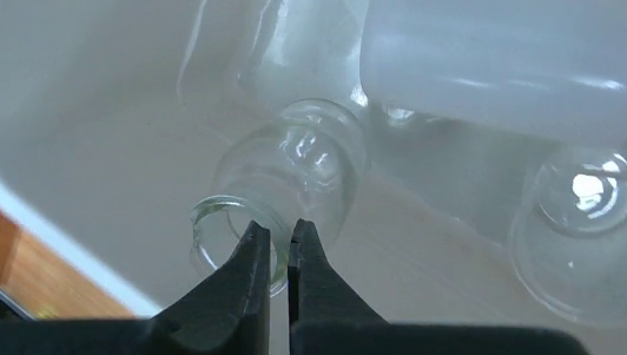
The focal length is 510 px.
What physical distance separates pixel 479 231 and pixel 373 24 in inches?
4.77

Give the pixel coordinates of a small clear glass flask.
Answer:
(294, 168)

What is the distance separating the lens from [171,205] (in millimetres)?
203

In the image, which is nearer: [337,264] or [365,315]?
[365,315]

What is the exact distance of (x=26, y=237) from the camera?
42.1cm

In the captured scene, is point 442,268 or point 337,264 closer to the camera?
point 337,264

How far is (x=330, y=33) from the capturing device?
0.259 m

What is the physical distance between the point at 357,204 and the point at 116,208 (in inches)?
4.53

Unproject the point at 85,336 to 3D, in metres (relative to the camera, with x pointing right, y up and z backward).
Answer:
(-0.015, -0.010, -0.033)

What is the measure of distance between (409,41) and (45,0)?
132mm

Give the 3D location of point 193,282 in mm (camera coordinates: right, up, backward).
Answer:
(-42, -36, -176)

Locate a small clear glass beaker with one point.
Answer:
(600, 238)

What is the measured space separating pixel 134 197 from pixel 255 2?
12.5 cm

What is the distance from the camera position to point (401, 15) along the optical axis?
0.197 meters

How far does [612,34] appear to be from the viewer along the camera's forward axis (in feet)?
0.578

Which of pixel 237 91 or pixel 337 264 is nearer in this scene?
pixel 337 264

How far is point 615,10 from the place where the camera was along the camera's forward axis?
0.179m

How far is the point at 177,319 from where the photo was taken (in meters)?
0.077

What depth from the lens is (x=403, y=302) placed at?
0.696 feet
